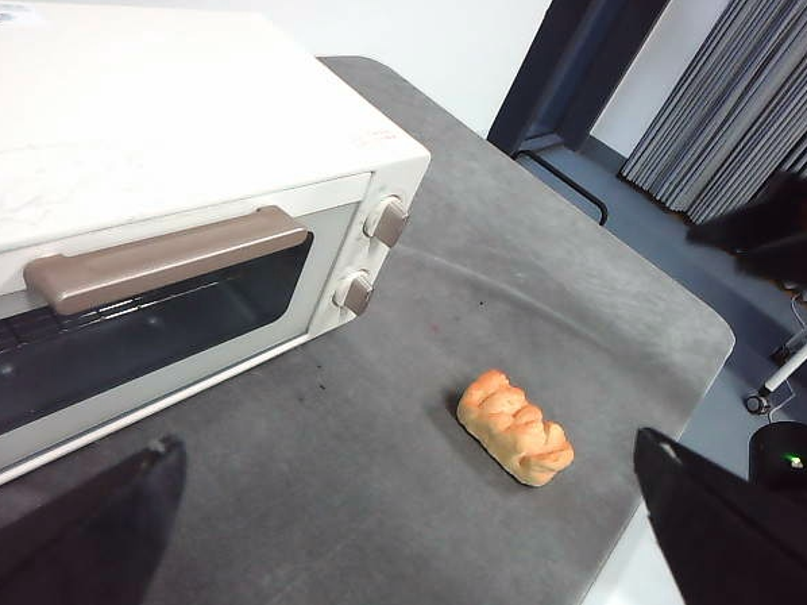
[request] The distance from the gripper fingertips to the golden-orange bread is what? Round it. Use a full sentence.
[reply] The Euclidean distance from the gripper fingertips to the golden-orange bread is 0.41 m.
